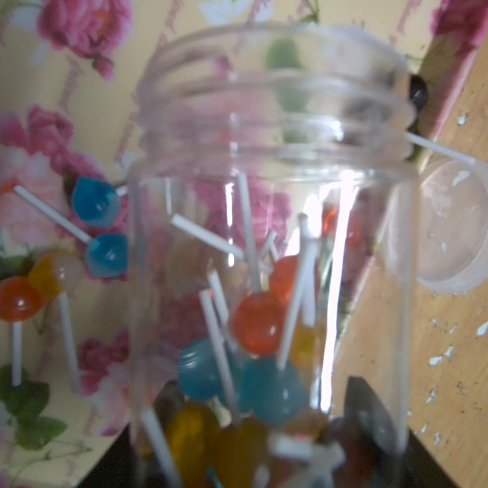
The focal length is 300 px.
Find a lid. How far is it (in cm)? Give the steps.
Location: (467, 210)
Endpoints: (463, 291), (470, 164)
Span in pixels = √((470 - 463)² + (291 - 164)²) = 127 px
True span ≈ 5.7 cm
Depth = focal length · true span / span in pixels = 300 · 5.7 / 127 = 13.5 cm
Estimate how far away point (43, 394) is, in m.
0.112
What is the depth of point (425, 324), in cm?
14.8
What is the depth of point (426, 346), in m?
0.151
